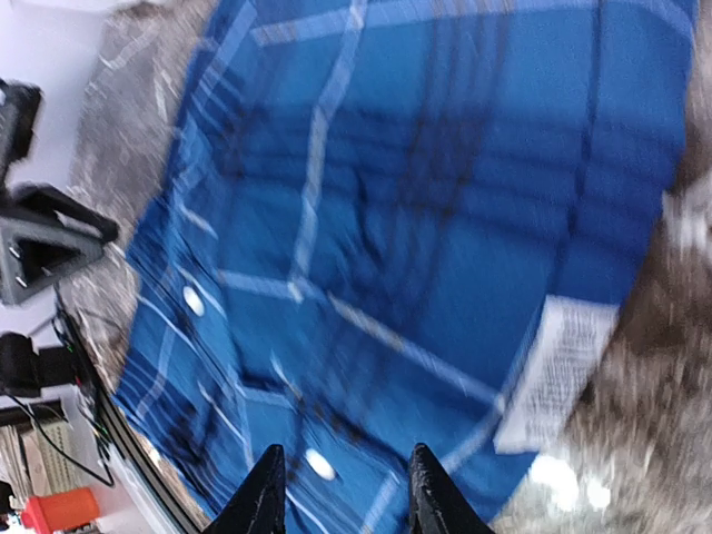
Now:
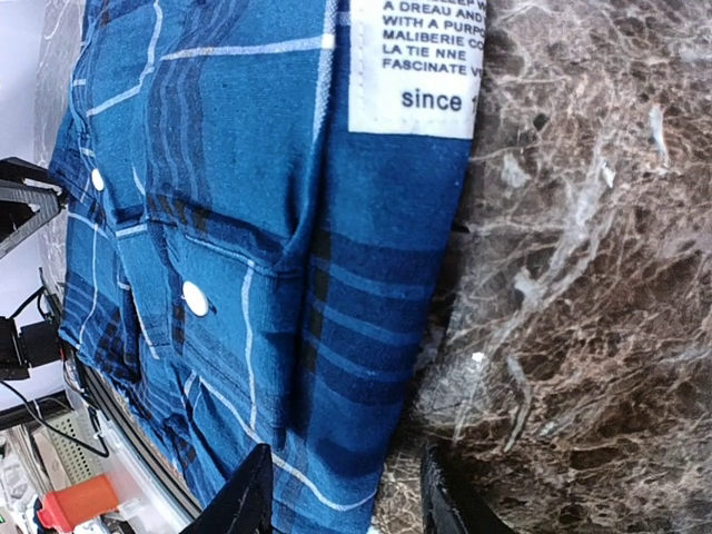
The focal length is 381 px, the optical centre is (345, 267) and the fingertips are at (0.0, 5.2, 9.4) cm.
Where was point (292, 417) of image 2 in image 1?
out of view
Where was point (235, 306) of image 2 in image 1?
[366, 488]
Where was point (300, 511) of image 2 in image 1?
out of view
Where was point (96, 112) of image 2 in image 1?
[229, 279]
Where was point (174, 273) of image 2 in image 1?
[302, 441]
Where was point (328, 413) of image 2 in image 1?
out of view
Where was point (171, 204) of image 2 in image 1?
[326, 413]
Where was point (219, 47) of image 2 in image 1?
[406, 341]
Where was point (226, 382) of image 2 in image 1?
[335, 519]
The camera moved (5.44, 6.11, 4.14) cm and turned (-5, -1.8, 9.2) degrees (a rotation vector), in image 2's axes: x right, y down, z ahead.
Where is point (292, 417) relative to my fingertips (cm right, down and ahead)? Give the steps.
In image 1: out of view, so can't triangulate
Depth by eye ≈ 10.3 cm
Right of the camera ≈ -1.5 cm
Down from the camera ≈ 4.3 cm
Offset = (right, down, depth) - fingertips = (-1.5, 4.3, 10.3) - (0.0, 5.2, 9.4) = (-1.5, -0.9, 0.9) cm
Between the fingers? maybe
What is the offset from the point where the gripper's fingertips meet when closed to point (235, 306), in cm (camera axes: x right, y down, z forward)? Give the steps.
In image 1: (366, 488)
Lens distortion: large, but it has little effect on this depth
Without the rotation = (366, 488) rotated by (5, 1.8, -9.2) degrees = (408, 440)
Shift in x = 408 - 235 = 173 px
Pixels from centre = 408 - 345 = 63 px
Depth = (focal length × move right - pixels from centre × move ahead) / shift = (381 × 5.44 - 63 × 4.14) / 173 = (2072.64 - 260.82) / 173 = 1811.82 / 173 = 10.5 cm
Right of the camera = (x - centre x) × depth / focal length = (235 - 345) × 10.5 / 381 = -3.0 cm
Down from the camera = (y - centre y) × depth / focal length = (306 - 267) × 10.5 / 381 = 1.1 cm
Offset = (right, down, depth) - fingertips = (-3.0, 1.1, 10.5) - (0.0, 5.2, 9.4) = (-3.0, -4.1, 1.1) cm
Between the fingers? no
